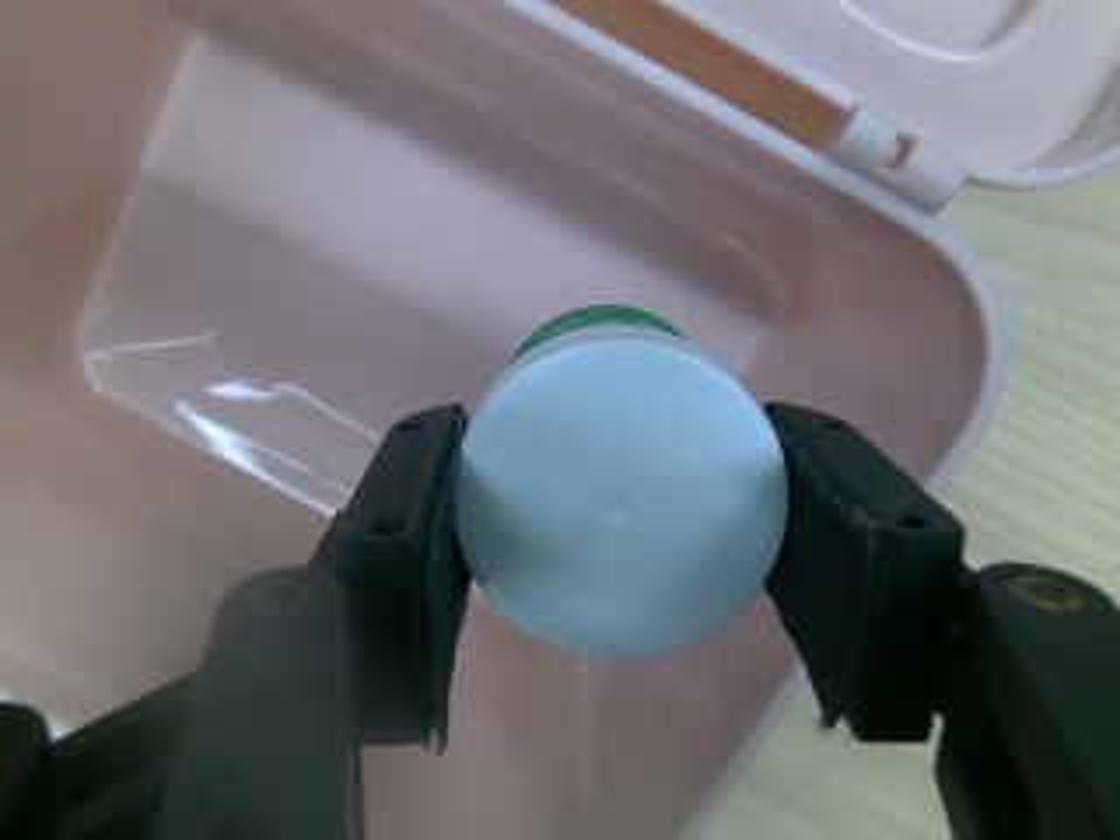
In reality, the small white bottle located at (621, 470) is 3.9 cm wide.
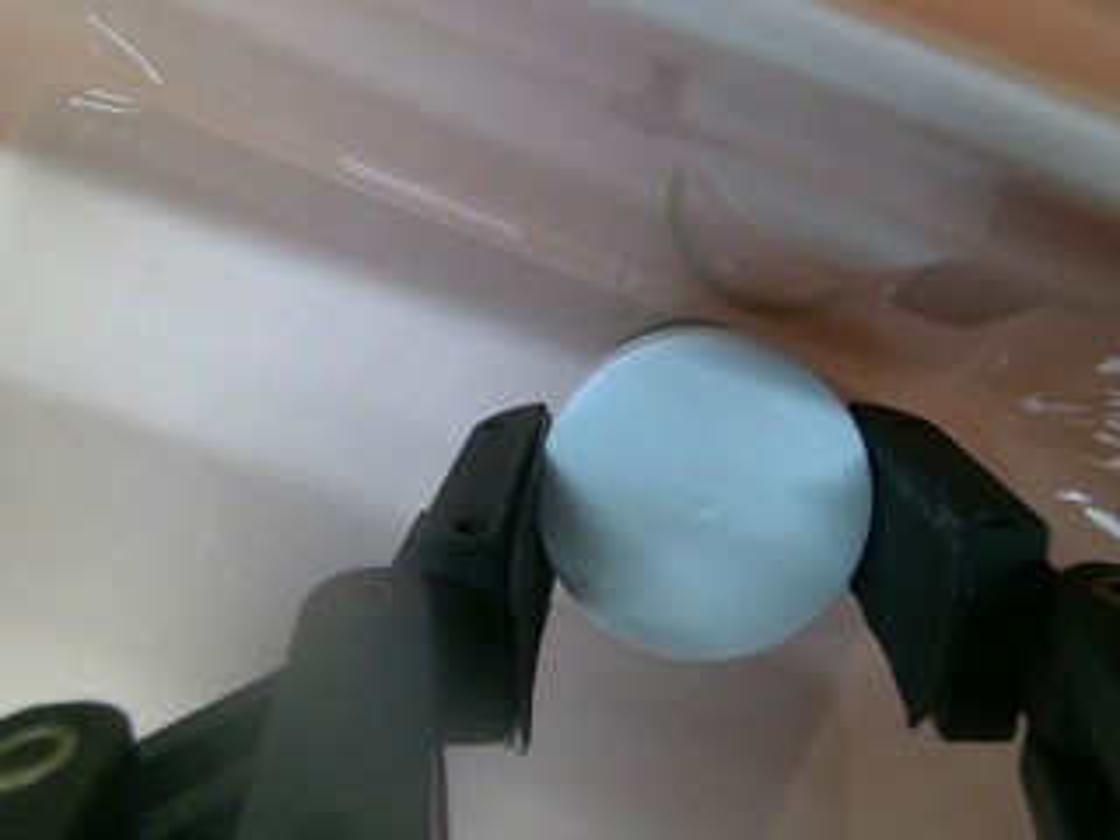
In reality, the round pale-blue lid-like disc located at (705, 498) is 3.9 cm wide.
